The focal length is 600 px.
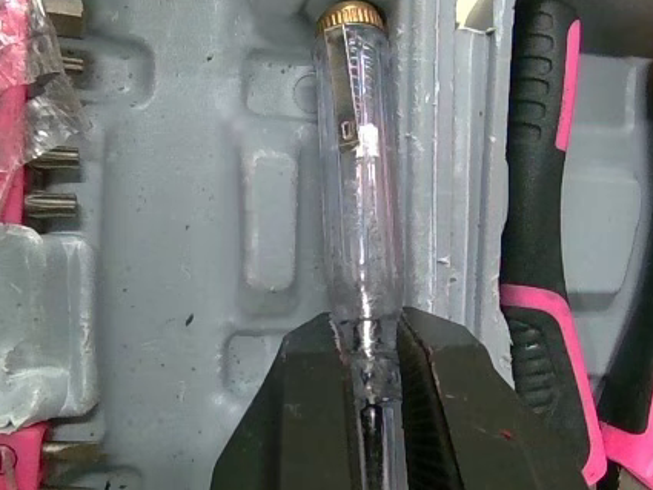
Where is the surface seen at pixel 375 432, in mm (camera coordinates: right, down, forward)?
(8, 29, 91)

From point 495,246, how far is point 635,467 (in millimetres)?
56

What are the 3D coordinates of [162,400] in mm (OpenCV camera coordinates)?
(-29, 27, 103)

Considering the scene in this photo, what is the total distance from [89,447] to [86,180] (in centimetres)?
4.4

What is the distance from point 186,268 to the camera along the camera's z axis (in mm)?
105

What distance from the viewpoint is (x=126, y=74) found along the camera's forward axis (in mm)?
105

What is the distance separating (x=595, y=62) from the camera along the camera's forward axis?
0.132 m

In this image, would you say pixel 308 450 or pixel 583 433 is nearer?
pixel 308 450

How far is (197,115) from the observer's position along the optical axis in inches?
4.23

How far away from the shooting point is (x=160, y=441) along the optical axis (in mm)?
102

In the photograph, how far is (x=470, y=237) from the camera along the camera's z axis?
11.0 cm

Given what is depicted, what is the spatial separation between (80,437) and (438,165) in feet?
0.251

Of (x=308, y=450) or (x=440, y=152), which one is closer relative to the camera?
(x=308, y=450)

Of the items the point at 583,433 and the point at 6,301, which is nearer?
the point at 6,301

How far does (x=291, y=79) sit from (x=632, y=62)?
80mm

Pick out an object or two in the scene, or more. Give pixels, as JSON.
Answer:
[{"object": "clear tester screwdriver", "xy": [352, 189]}]

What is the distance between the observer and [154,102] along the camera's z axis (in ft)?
0.348

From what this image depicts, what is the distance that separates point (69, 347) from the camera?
0.305ft
